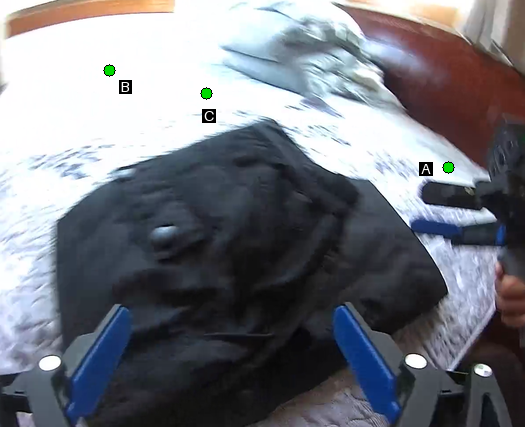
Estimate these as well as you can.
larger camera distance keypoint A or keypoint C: keypoint C
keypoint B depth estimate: 1.07 metres
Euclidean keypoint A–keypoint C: 0.86 metres
